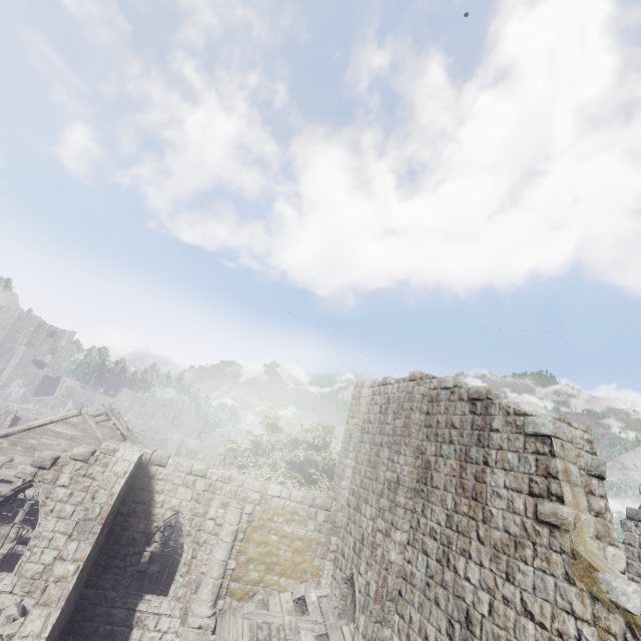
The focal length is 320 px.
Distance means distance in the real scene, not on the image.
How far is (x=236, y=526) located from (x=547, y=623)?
35.5 feet

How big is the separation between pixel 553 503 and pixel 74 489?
15521 millimetres

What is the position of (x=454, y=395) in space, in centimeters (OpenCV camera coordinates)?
(467, 261, 1120)

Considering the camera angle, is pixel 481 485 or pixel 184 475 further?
pixel 184 475

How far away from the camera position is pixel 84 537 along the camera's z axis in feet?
32.0

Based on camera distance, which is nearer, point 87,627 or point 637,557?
point 87,627

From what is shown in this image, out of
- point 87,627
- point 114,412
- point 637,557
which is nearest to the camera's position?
point 87,627

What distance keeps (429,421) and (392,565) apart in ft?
15.7

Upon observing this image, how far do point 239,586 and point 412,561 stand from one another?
7611 mm

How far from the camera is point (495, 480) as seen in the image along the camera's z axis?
861 cm

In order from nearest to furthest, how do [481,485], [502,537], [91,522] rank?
[502,537]
[481,485]
[91,522]

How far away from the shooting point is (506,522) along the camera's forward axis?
312 inches

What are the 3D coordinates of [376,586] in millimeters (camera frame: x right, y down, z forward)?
(1816, 8686, 10469)

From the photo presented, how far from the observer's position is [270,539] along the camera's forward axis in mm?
13984

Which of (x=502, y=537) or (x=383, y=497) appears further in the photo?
(x=383, y=497)

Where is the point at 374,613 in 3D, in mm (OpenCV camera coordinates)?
(1681, 9191, 10055)

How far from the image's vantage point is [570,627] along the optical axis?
6086mm

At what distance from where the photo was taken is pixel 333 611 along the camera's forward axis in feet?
41.1

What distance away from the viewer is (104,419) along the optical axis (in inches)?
1238

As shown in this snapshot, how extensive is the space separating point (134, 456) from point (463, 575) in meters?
11.4

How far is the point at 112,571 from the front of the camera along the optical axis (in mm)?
11930

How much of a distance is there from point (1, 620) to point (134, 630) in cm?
411

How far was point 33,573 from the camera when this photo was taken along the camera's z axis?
11195mm
